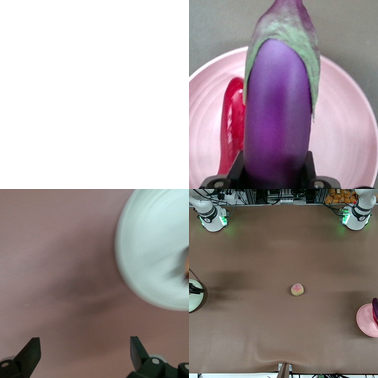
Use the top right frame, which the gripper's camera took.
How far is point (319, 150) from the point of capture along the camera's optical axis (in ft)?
0.82

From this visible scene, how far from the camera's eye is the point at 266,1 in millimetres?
233

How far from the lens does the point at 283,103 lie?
0.11 metres

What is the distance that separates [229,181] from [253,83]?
0.05m

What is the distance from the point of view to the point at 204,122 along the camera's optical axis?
23.6 centimetres

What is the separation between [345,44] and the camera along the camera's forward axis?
0.800 feet

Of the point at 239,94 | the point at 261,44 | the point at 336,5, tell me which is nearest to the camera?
the point at 261,44

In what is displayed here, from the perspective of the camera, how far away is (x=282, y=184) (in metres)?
0.12

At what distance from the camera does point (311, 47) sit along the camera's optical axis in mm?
109

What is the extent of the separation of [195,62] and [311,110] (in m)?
0.15

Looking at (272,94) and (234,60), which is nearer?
(272,94)

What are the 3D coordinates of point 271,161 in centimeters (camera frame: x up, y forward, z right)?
(-3.1, 12.0, -0.6)

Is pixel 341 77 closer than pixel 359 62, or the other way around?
pixel 341 77

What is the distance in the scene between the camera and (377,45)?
24.6cm

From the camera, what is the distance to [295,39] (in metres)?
0.10

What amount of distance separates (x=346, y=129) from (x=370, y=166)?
41mm

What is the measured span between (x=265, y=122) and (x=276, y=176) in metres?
0.03

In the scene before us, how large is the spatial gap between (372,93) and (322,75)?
2.39 inches

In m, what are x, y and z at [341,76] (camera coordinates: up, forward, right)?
(0.016, 0.225, 0.052)

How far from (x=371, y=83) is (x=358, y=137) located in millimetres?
55

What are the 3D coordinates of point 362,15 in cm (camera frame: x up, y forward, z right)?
(7.7, 24.1, 7.7)

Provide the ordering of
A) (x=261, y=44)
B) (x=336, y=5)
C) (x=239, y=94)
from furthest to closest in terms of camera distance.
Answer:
(x=336, y=5) > (x=239, y=94) > (x=261, y=44)

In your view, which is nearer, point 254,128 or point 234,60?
point 254,128
